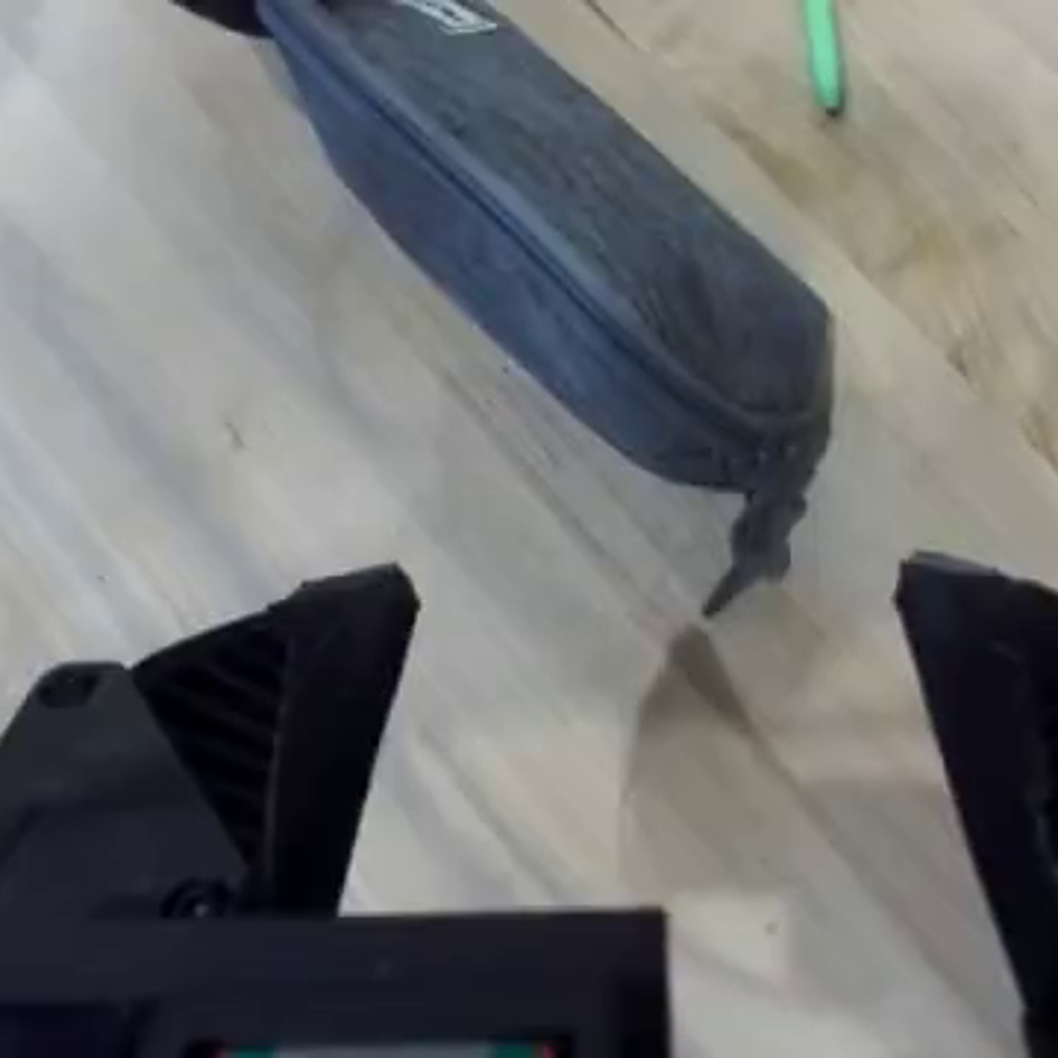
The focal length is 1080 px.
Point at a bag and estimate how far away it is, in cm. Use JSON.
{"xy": [536, 207], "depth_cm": 29.3}
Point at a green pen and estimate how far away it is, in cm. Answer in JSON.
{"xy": [830, 89], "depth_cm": 36.8}
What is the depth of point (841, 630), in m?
0.36
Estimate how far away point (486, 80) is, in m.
0.32
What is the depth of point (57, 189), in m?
0.44
